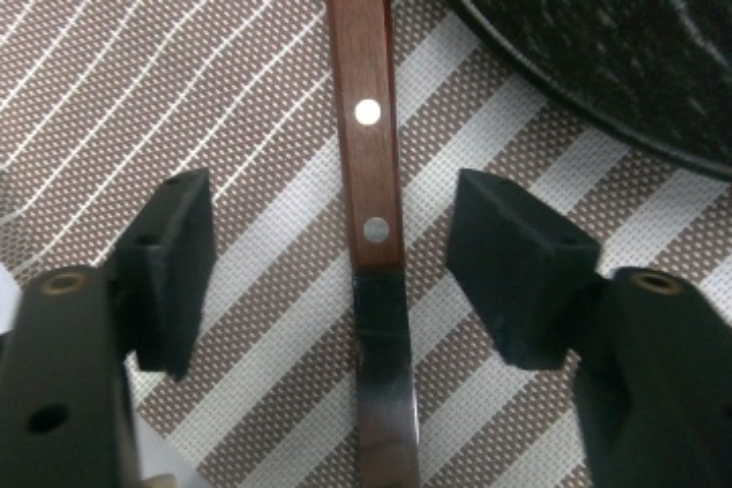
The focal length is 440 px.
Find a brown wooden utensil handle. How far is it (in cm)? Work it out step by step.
Location: (360, 21)
Endpoints: (340, 137), (395, 132)
Apparent span = √((395 - 340)² + (137 - 132)²) = 55 px
Real span ≈ 1.3 cm
Depth = focal length · real span / apparent span = 440 · 1.3 / 55 = 10.4 cm
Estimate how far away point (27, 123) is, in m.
0.12
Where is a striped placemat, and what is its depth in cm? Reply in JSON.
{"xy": [51, 102], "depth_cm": 12.1}
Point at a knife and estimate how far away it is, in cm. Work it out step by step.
Location: (385, 234)
Endpoints: (350, 245), (401, 241)
Apparent span = √((401 - 350)² + (245 - 241)²) = 51 px
Real span ≈ 1.2 cm
Depth = focal length · real span / apparent span = 440 · 1.2 / 51 = 10.4 cm
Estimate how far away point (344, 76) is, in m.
0.10
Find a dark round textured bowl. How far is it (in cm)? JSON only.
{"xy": [629, 57], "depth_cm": 9.0}
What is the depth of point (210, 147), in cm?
11.7
